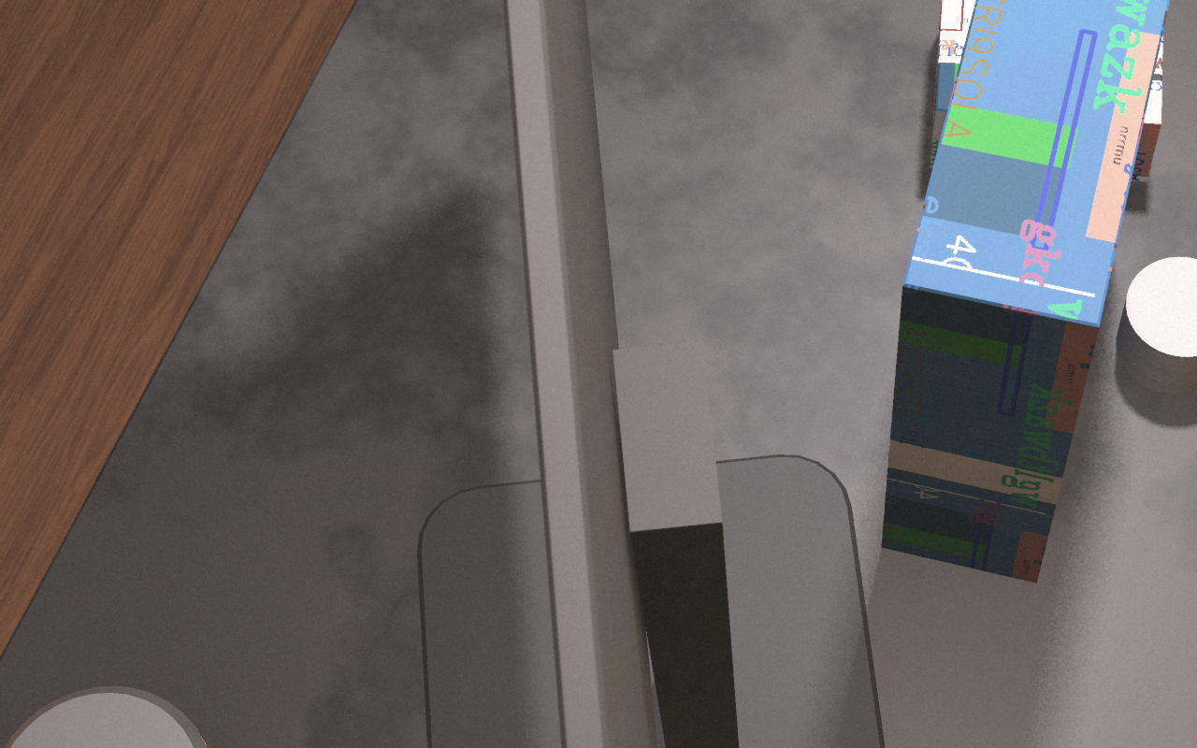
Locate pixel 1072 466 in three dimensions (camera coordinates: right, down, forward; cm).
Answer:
(18.5, 3.6, 96.4)

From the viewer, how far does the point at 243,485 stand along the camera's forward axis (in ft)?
3.24

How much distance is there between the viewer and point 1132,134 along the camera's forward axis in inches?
30.52

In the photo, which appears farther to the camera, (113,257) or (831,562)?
(113,257)

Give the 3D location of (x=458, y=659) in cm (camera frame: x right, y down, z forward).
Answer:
(-5.3, 10.9, 93.7)

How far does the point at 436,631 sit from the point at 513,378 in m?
0.12

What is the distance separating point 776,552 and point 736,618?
0.03m

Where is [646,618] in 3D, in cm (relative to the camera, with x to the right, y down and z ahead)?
(1.4, 7.2, 72.5)

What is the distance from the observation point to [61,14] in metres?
1.98

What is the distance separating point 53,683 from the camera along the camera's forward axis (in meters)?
0.96

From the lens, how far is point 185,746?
90.4 cm

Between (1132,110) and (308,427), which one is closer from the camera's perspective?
(1132,110)

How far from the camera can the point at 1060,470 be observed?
847 millimetres

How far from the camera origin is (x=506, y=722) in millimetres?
925

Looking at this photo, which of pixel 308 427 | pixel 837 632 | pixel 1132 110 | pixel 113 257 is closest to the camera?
pixel 1132 110

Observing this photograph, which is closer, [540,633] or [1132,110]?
[1132,110]

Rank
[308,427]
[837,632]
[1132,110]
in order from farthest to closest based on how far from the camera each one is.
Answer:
[308,427]
[837,632]
[1132,110]

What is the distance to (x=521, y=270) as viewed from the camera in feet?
3.35

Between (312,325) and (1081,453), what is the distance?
315 mm

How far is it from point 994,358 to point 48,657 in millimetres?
400

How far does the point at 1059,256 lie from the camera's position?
758mm

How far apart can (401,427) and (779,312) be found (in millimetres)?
160

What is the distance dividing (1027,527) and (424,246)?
0.28m
